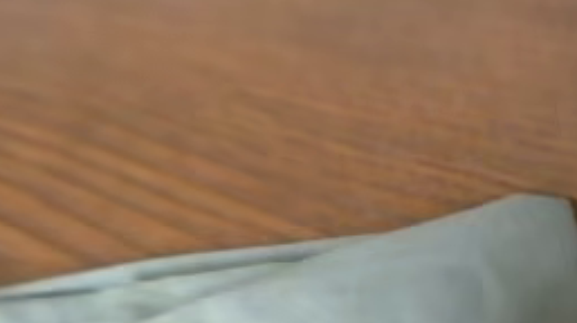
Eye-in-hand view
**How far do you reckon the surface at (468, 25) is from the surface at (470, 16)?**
The 3D distance between the surface at (468, 25) and the surface at (470, 16) comes to 0.5 cm.

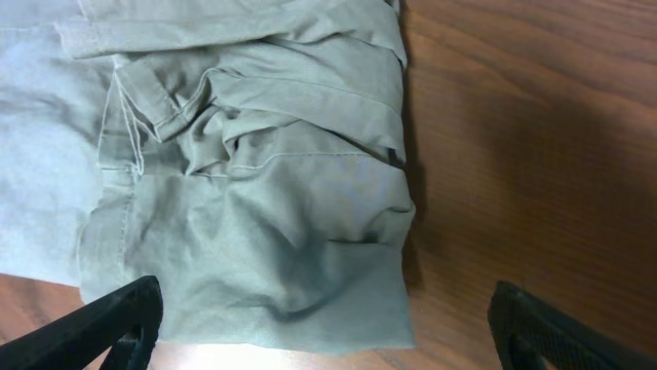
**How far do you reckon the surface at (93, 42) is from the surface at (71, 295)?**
The 3D distance between the surface at (93, 42) and the surface at (71, 295) comes to 15.0 cm.

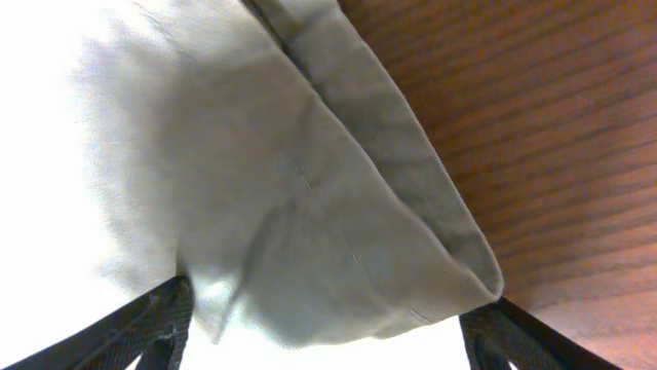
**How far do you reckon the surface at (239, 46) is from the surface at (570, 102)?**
The 3D distance between the surface at (239, 46) and the surface at (570, 102) comes to 8.7 cm.

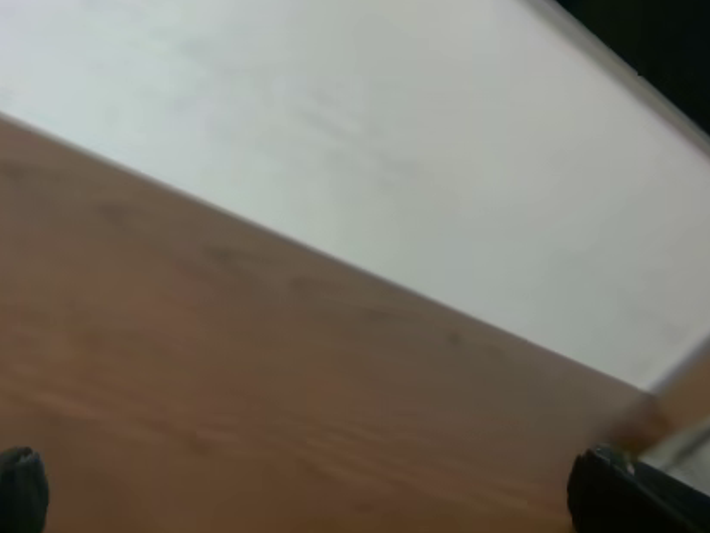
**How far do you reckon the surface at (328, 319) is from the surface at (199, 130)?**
The 3D distance between the surface at (328, 319) and the surface at (199, 130) comes to 23.7 cm.

